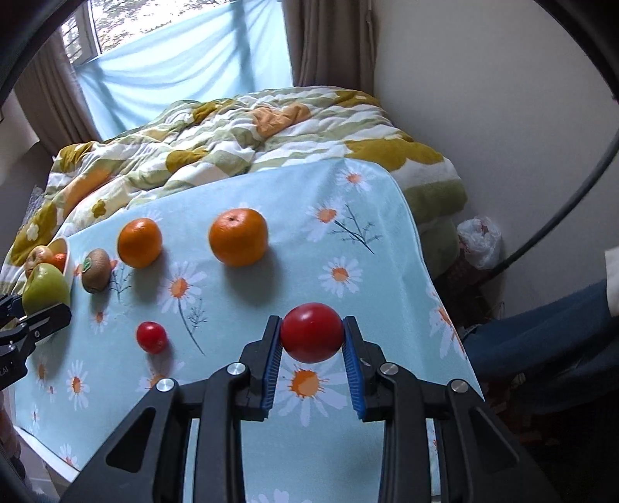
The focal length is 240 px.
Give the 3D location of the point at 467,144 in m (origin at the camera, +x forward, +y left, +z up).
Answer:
(0.541, -0.487, 0.371)

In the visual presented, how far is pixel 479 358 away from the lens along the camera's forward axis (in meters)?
0.299

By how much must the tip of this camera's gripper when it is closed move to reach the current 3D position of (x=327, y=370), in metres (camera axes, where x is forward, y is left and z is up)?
(0.047, -0.013, -0.047)

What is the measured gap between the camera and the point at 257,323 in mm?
198

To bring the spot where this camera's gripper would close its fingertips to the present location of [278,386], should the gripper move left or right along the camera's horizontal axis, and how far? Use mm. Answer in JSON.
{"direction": "left", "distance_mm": 26}

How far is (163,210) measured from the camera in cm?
28.2

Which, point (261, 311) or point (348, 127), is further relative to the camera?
point (348, 127)

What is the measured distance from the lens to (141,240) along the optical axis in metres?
0.205

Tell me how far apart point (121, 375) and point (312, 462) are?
204 mm

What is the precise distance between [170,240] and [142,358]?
0.143 meters

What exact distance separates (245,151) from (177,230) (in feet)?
1.499

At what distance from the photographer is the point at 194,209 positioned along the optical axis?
27.7 cm

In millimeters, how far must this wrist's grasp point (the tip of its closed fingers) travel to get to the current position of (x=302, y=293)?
83

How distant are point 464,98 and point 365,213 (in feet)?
2.099

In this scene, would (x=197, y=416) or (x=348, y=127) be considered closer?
(x=197, y=416)

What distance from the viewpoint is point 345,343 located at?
101mm

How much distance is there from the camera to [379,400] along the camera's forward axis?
0.215 feet

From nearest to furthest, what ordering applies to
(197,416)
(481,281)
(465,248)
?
(197,416) < (481,281) < (465,248)

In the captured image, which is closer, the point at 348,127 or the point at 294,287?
the point at 294,287

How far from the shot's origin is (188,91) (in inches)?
39.31

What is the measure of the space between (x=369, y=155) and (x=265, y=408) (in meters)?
0.516

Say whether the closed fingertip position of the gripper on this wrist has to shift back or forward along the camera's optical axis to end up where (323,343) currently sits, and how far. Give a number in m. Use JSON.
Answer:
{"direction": "back", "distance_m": 0.031}

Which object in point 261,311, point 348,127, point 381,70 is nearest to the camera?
point 261,311

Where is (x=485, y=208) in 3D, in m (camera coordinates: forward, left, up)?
(0.551, -0.525, 0.168)

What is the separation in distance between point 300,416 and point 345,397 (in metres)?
0.037

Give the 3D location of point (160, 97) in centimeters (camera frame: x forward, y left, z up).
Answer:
(95.7, 90.9, 101.7)

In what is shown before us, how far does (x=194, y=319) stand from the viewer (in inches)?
7.93
